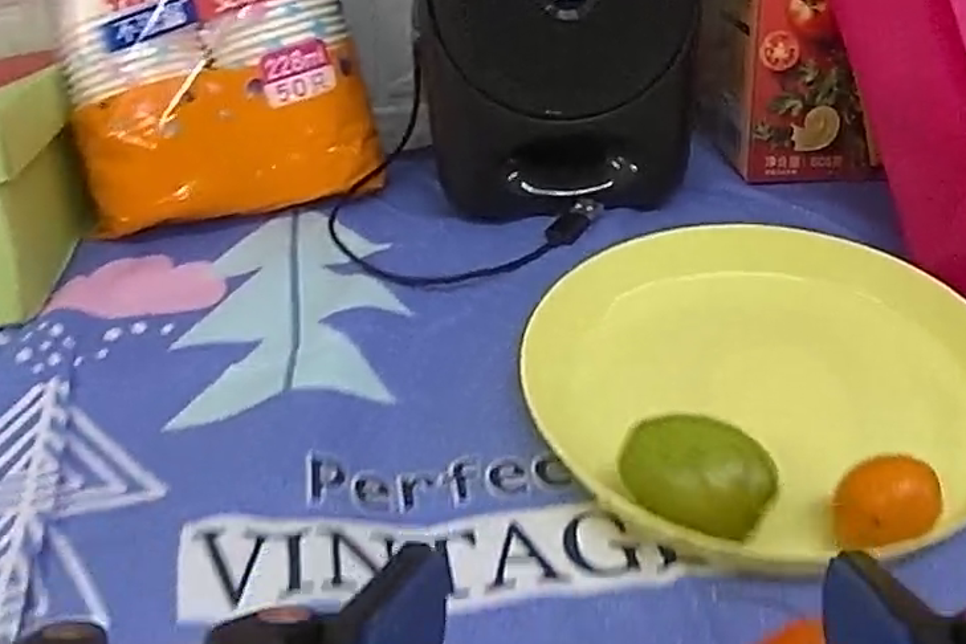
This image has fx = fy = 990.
Operator: Relative to where the green oval fruit at pixel (697, 475) is in the frame, is the round pale-yellow plastic plate at pixel (859, 302) up or down?
Robot: Up.
Operator: To bring the small orange citrus at pixel (884, 500) to the green oval fruit at pixel (697, 475), is the motion to the right or to the left in the image?
Robot: Left.
Operator: Given a 60 mm finger opening, is the small orange citrus at pixel (884, 500) narrow enough? Yes or no?
Robot: Yes.
